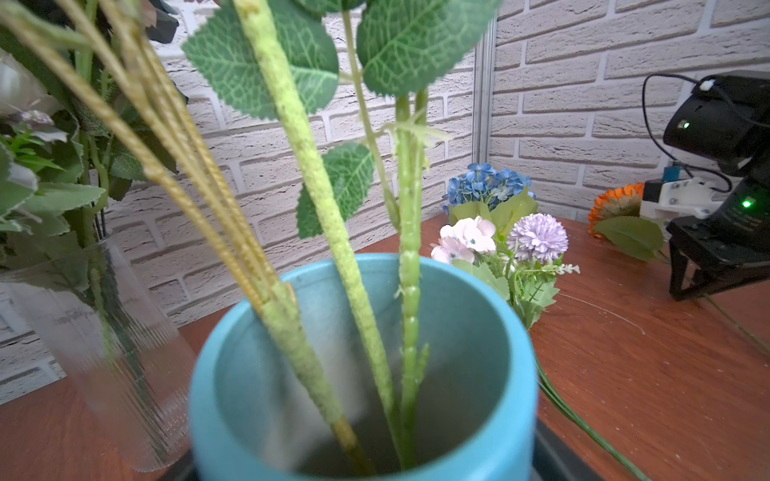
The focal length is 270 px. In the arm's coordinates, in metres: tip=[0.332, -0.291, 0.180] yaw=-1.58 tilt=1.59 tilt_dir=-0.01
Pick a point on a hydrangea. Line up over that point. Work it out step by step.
Hydrangea: at (538, 241)
Spot straight below the gripper: (379, 401)
Offset right in the picture: about 0.193 m
Offset up in the picture: about 0.246 m
Picture right, in the arm's axes = (cos(yaw), sin(yaw)) = (cos(-1.58), sin(-1.58)) = (-0.009, -1.000)
Picture up, in the arm's axes = (-sin(yaw), cos(yaw)) = (1.000, -0.009)
Move = offset right * picture right + offset up * picture up = 0.193 * (-0.009, -1.000) + 0.246 * (1.000, -0.009) = (0.244, -0.195) m
New position = tip + move = (0.332, -0.291) + (0.244, -0.195) = (0.576, -0.486) m
Length of the move = sqrt(0.244^2 + (-0.195)^2) = 0.312 m
Lined up before the move (within 0.02 m)? 0.312 >= 0.02, so no
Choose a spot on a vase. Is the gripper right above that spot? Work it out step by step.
Vase: at (118, 348)
Spot straight below the gripper: (379, 401)
Offset right in the picture: about -0.222 m
Offset up in the picture: about 0.102 m
Picture right, in the arm's axes = (cos(yaw), sin(yaw)) = (cos(-1.58), sin(-1.58)) = (-0.009, -1.000)
Picture up, in the arm's axes = (-sin(yaw), cos(yaw)) = (1.000, -0.009)
Move = offset right * picture right + offset up * picture up = -0.222 * (-0.009, -1.000) + 0.102 * (1.000, -0.009) = (0.104, 0.221) m
New position = tip + move = (0.332, -0.291) + (0.104, 0.221) = (0.436, -0.070) m
Length of the move = sqrt(0.104^2 + 0.221^2) = 0.244 m
Lined up (within 0.02 m)? 0.244 >= 0.02, so no
